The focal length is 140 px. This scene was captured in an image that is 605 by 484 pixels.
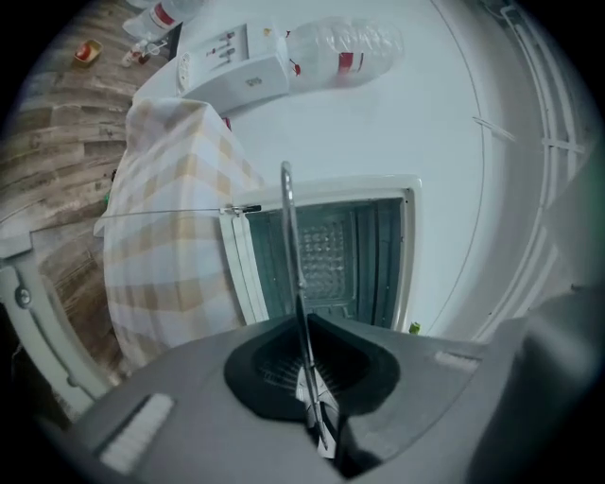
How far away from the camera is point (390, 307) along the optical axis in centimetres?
20.4

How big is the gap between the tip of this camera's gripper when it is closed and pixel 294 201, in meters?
0.12

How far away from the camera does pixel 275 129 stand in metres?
0.58

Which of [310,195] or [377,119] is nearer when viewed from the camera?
[310,195]

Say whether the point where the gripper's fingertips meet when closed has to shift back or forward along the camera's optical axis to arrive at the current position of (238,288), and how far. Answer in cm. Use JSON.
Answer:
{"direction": "forward", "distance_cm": 6.1}

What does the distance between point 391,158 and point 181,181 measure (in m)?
0.83

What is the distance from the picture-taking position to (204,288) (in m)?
0.14

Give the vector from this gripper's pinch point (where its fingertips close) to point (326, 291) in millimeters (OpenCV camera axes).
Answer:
(70, 108, 347)

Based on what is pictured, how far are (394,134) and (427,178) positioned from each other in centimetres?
30.5

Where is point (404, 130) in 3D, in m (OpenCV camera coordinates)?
(0.515, -0.576, 0.522)

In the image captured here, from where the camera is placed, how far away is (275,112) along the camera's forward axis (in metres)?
0.54

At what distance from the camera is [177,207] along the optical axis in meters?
0.12

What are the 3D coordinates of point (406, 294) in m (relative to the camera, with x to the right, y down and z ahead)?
(0.148, 0.074, 0.173)

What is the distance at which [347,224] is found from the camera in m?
0.39

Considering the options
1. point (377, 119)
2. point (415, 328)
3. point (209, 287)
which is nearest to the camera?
point (209, 287)

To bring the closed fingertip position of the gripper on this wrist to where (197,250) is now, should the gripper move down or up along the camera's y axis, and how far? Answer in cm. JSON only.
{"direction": "up", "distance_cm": 4.5}

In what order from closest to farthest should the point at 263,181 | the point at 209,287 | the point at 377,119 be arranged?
the point at 209,287 → the point at 263,181 → the point at 377,119

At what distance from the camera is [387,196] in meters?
0.15

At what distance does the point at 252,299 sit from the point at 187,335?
9.8 cm

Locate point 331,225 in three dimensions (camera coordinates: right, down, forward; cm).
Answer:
(8.2, -5.2, 40.7)

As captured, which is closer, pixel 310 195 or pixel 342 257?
pixel 310 195

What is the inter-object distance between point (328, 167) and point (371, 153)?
23.4cm

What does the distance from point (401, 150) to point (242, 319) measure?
36.21 inches

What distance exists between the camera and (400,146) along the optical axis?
1.832ft

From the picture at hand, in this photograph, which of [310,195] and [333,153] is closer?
[310,195]

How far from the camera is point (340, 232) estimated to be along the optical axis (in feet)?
1.34

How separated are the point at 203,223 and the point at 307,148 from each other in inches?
25.16
